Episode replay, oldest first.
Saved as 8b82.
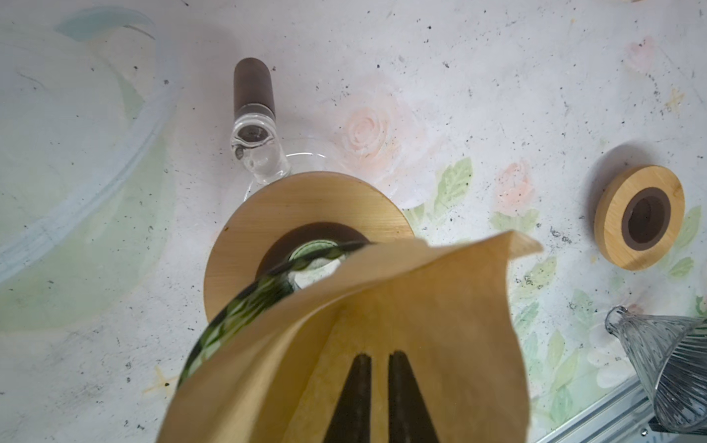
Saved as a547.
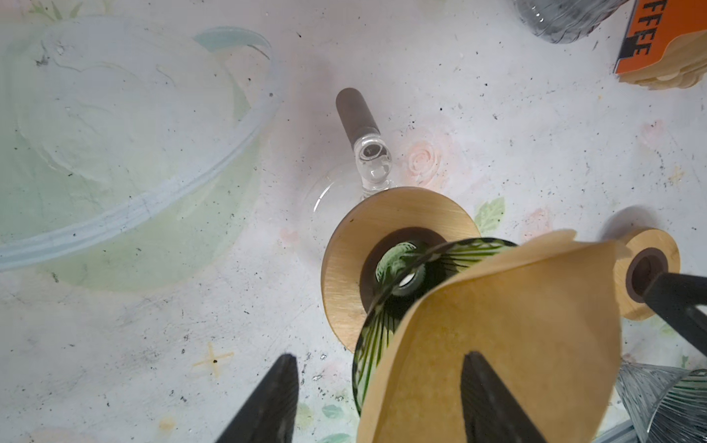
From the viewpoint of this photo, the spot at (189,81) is 26 centimetres away.
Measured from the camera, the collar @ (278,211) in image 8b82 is 15 centimetres away.
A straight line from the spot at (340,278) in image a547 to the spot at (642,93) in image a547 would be 39 centimetres long.
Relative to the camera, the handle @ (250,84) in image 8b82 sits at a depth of 18 centimetres.
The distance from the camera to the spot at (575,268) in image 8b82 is 34 centimetres.
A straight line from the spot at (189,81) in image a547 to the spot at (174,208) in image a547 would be 9 centimetres long.
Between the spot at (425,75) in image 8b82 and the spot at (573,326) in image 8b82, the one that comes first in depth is the spot at (425,75) in image 8b82.
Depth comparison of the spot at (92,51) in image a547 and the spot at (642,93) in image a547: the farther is the spot at (642,93) in image a547.
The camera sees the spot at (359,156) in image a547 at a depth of 19 centimetres.
